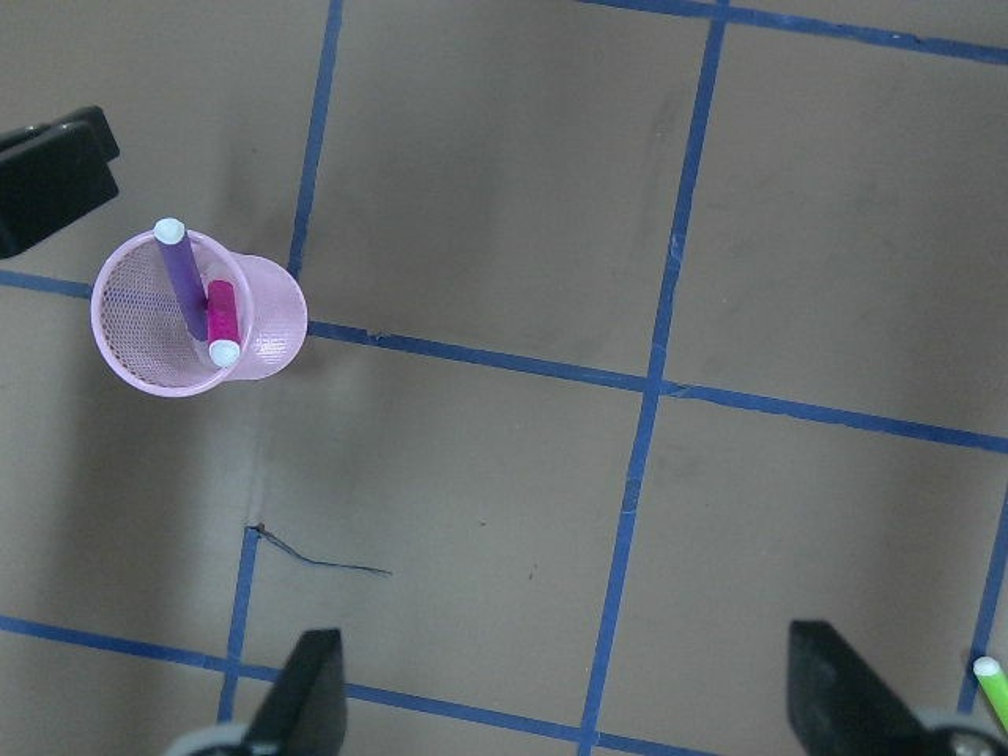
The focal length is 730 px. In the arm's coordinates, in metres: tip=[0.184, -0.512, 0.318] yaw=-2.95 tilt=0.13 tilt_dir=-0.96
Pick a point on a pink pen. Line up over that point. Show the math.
Pink pen: pixel (222, 314)
Spot straight below the gripper: (555, 471)
Error right in the picture ≈ -0.178 m
Error up in the picture ≈ 0.099 m
Picture right, in the arm's axes = (cos(yaw), sin(yaw)) = (cos(-2.95), sin(-2.95)) = (-0.982, -0.190)
Picture up, in the arm's axes = (-sin(yaw), cos(yaw)) = (0.190, -0.982)
Move = error right · picture right + error up · picture up = -0.178 · (-0.982, -0.190) + 0.099 · (0.190, -0.982) = (0.194, -0.063) m
New position = tip + move = (0.184, -0.512) + (0.194, -0.063) = (0.378, -0.575) m
Length of the move = √(0.194² + (-0.063)²) = 0.204 m
Lined up before the move (within 0.02 m)? 0.204 ≥ 0.02, so no
